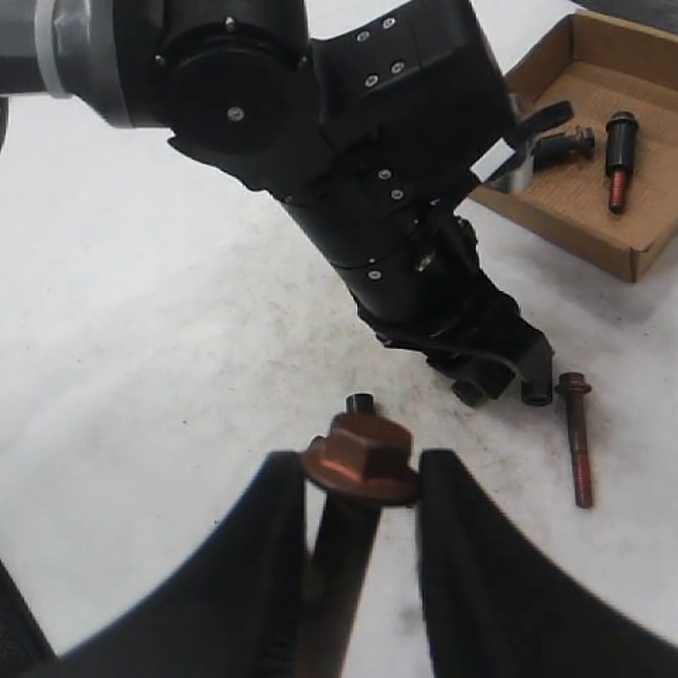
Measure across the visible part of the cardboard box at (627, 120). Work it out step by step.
Real span ≈ 16.2 cm
Edges: (562, 247), (672, 35)
Span in the image = √((672 − 562)² + (247 − 35)²) = 239 px
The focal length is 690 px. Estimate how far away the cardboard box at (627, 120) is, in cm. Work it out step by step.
Distance = focal length × real span / span in the image = 690 × 16.2 / 239 = 46.8 cm
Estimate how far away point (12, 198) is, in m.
0.682
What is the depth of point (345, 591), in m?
0.112
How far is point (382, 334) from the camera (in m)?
0.376
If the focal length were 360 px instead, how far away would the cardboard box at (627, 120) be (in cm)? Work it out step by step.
Distance = focal length × real span / span in the image = 360 × 16.2 / 239 = 24.4 cm
